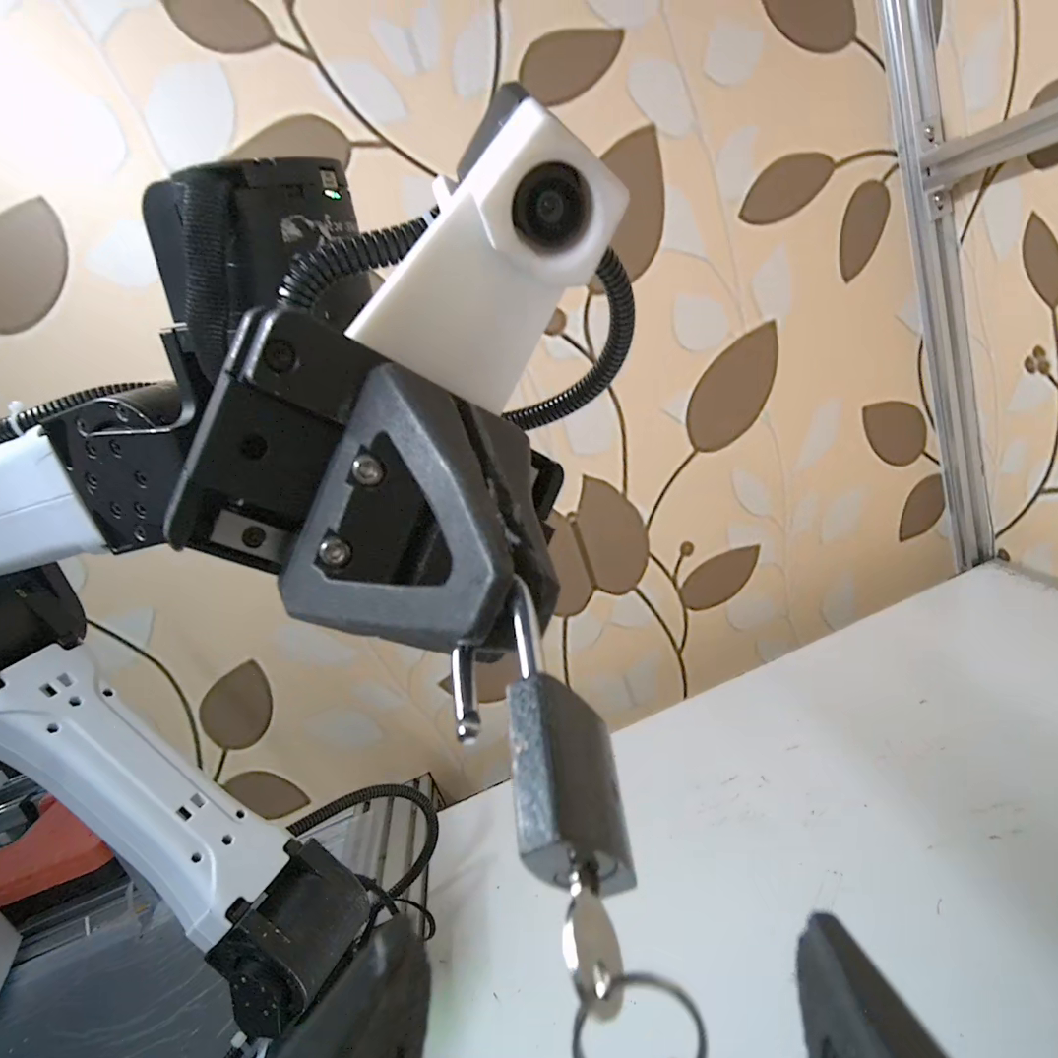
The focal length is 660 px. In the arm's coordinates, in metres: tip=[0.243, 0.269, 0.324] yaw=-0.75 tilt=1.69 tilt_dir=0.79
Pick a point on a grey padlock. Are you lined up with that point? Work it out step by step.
Grey padlock: at (573, 830)
Spot straight below the gripper: (607, 956)
Gap right in the picture: about -0.001 m
Gap up in the picture: about 0.010 m
Picture right, in the arm's axes = (cos(yaw), sin(yaw)) = (cos(-0.75), sin(-0.75)) = (0.732, -0.682)
Picture up, in the arm's axes = (-sin(yaw), cos(yaw)) = (0.682, 0.732)
Move = gap right * picture right + gap up * picture up = -0.001 * (0.732, -0.682) + 0.010 * (0.682, 0.732) = (0.006, 0.008) m
Target = tip + move = (0.243, 0.269) + (0.006, 0.008) = (0.249, 0.277) m
Distance to move = sqrt(0.006^2 + 0.008^2) = 0.010 m
Lined up (within 0.02 m)? 0.010 < 0.02, so yes
